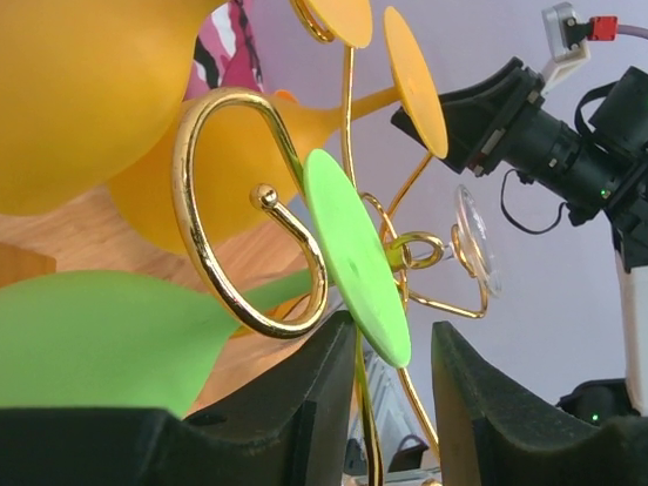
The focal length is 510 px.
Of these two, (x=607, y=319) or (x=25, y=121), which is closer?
(x=25, y=121)

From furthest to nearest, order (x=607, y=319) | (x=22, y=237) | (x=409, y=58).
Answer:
(x=607, y=319), (x=22, y=237), (x=409, y=58)

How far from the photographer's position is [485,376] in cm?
9.1

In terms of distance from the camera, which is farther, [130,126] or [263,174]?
[263,174]

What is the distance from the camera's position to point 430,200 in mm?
809

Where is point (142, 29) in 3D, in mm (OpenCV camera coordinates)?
(-62, -74, 188)

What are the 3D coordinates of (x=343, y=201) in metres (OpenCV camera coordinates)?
(0.007, -0.014, 0.172)

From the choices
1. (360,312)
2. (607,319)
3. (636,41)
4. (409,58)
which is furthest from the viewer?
(607,319)

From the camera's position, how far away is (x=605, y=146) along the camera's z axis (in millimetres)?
420

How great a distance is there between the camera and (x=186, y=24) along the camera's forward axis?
0.625ft

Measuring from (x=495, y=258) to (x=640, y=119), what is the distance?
0.437 meters

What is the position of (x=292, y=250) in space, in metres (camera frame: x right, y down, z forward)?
(-0.046, 0.012, 0.809)

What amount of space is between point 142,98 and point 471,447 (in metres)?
0.179

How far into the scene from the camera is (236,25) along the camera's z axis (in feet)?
2.328

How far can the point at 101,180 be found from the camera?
0.758 feet

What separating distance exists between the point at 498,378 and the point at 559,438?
5.5 cm

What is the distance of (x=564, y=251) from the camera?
30.38 inches

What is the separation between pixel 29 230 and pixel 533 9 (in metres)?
0.637

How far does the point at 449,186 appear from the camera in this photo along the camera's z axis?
78.9cm

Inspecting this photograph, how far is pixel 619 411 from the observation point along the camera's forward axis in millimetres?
519

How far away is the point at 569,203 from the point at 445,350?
1.360 ft

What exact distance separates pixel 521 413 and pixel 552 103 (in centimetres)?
72.2

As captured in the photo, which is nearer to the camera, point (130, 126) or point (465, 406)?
point (465, 406)
